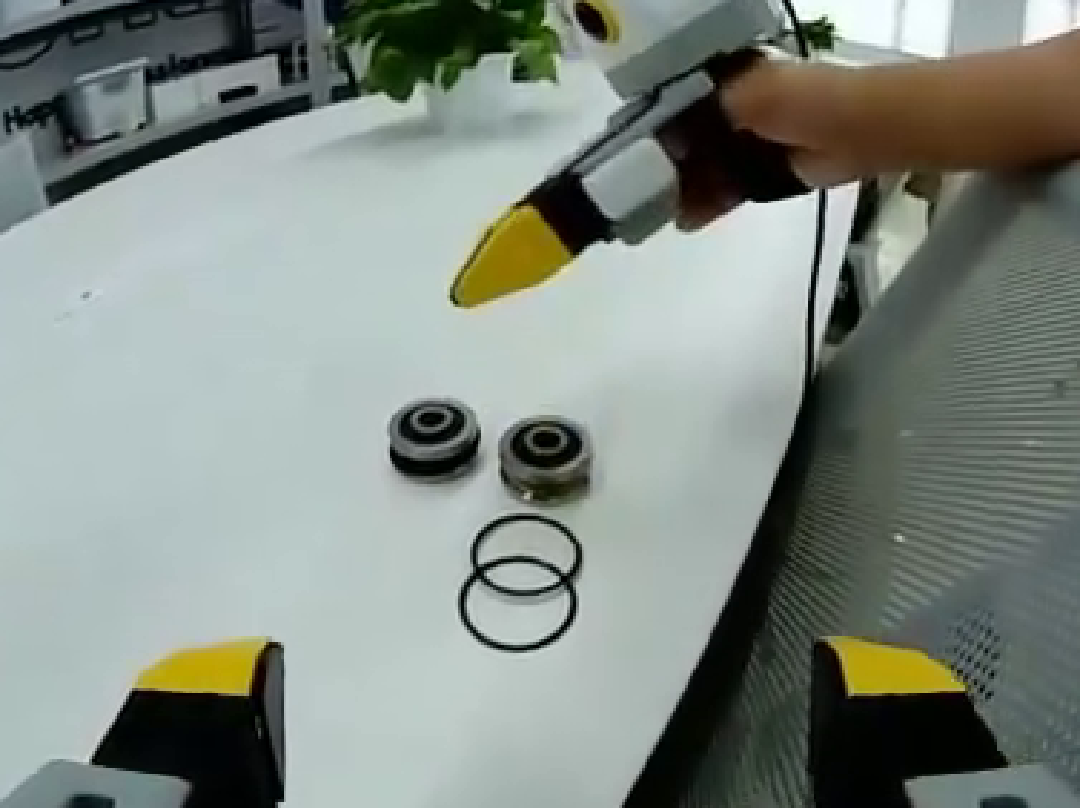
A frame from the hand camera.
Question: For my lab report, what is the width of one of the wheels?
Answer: 0.041 metres

